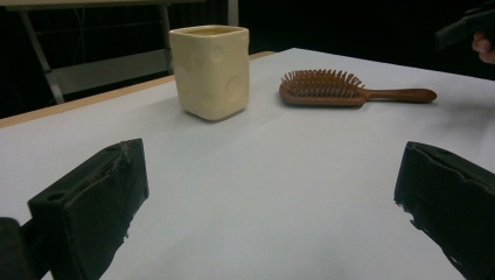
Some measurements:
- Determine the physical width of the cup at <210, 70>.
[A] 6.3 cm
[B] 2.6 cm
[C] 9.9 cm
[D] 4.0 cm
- C
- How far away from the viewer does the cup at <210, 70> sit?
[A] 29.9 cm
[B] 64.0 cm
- A
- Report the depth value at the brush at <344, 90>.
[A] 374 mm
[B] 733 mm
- A
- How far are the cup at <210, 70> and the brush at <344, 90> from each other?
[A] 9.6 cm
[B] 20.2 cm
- B
